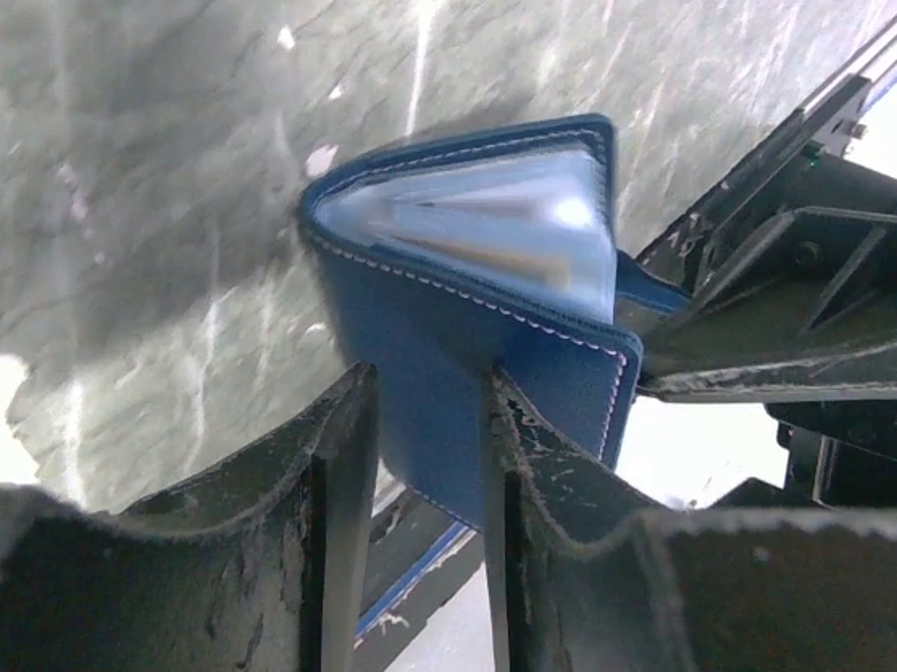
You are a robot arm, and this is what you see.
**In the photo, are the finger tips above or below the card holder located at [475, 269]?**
Below.

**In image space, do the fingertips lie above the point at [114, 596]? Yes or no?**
Yes.

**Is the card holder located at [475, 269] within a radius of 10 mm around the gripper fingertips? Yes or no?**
No.

